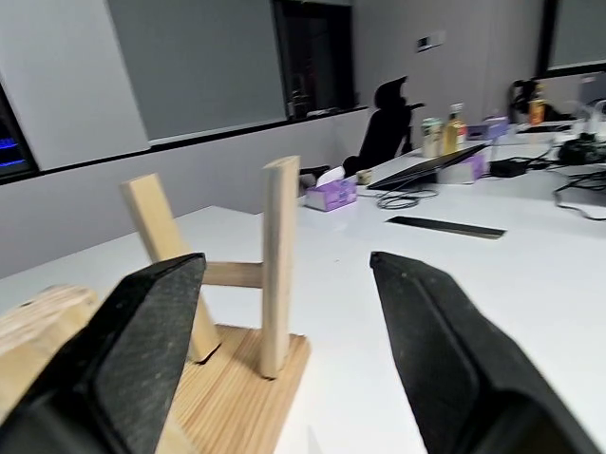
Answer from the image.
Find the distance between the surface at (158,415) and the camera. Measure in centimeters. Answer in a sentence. Looking through the camera, the surface at (158,415) is about 6.6 cm away.
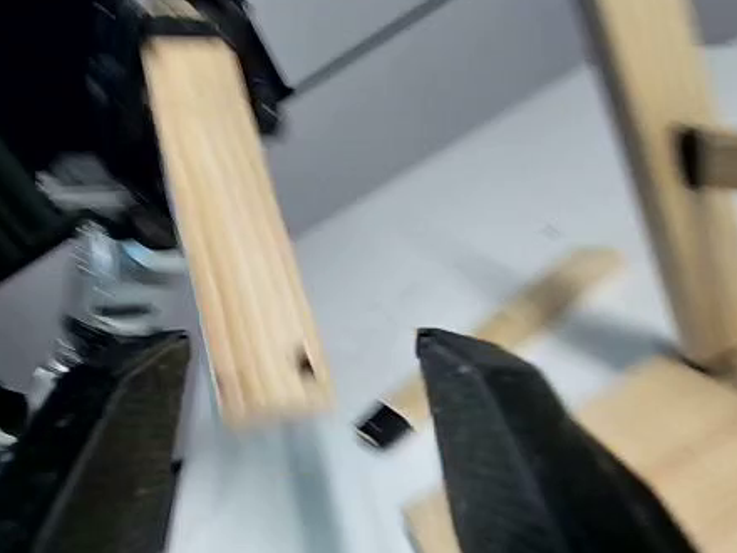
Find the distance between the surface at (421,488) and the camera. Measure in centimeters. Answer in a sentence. Looking through the camera, the surface at (421,488) is about 30.9 cm away.
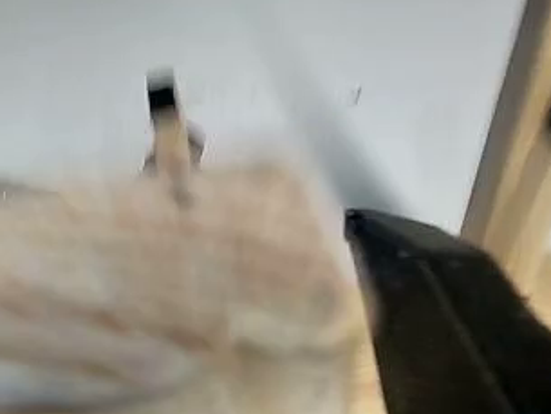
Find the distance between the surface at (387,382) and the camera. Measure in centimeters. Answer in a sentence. Looking through the camera, the surface at (387,382) is about 8.6 cm away.
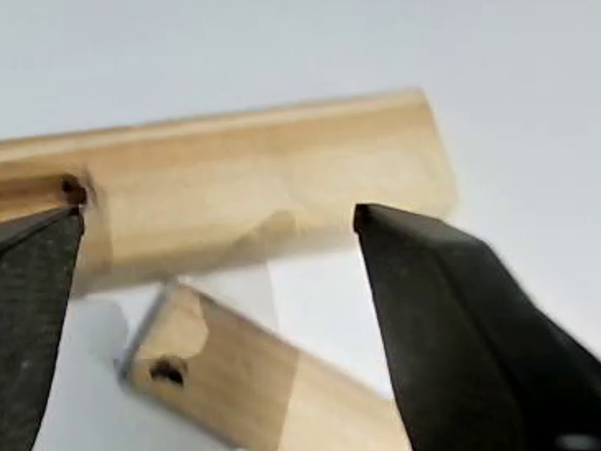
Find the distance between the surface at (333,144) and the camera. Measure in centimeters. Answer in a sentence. Looking through the camera, the surface at (333,144) is about 14.2 cm away.
